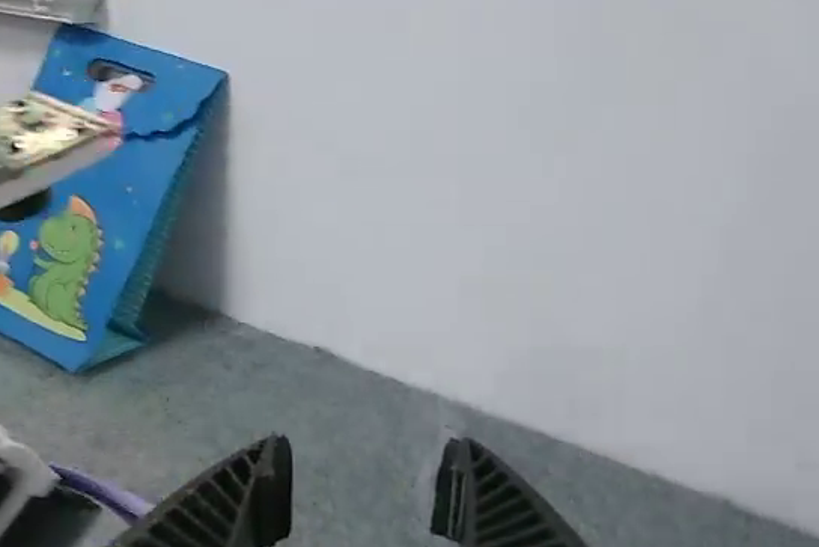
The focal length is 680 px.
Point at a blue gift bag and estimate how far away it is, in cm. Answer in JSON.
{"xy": [63, 273], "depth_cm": 54.3}
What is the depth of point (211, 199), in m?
0.582
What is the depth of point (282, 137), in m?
0.519
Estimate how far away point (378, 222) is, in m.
0.507
